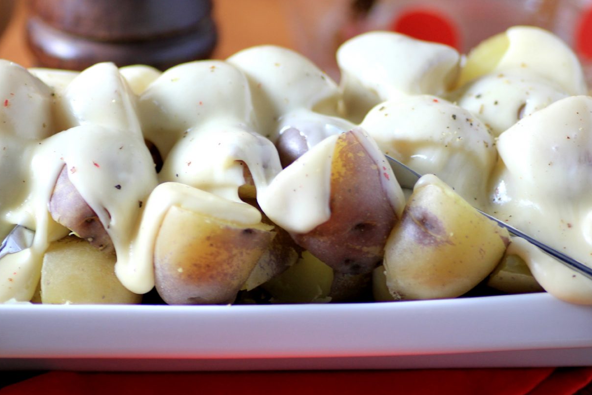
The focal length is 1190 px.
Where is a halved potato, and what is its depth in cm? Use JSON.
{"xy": [356, 207], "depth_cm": 41.4}
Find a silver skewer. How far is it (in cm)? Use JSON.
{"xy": [569, 261], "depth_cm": 41.3}
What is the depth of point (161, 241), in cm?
40.7
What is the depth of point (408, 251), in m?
0.42
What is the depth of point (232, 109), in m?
0.46
